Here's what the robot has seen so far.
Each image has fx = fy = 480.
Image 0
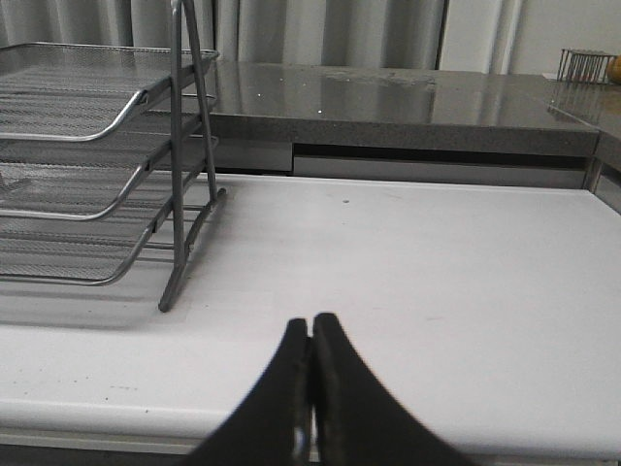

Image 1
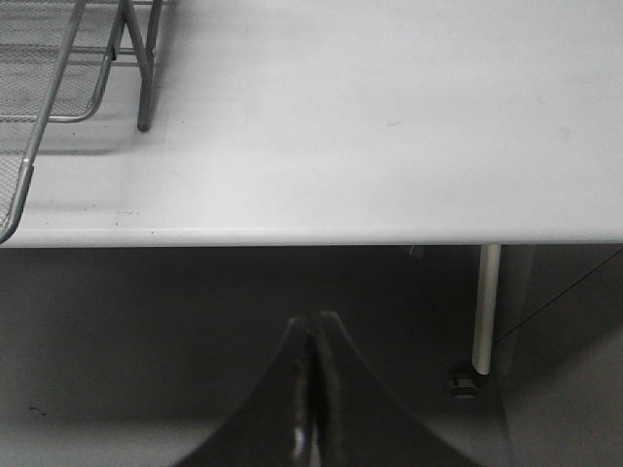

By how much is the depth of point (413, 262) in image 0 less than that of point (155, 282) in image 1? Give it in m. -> 0.62m
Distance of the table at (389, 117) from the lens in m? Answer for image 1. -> 0.48m
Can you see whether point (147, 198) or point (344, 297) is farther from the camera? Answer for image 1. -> point (344, 297)
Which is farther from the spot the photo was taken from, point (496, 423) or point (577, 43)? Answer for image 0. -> point (577, 43)
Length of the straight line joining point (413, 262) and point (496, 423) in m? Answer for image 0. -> 0.22m
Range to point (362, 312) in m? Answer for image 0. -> 0.44m
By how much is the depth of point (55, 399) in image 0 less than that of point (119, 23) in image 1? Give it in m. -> 0.09m
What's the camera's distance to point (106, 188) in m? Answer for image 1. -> 0.43m
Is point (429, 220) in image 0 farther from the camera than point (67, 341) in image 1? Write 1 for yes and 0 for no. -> 0
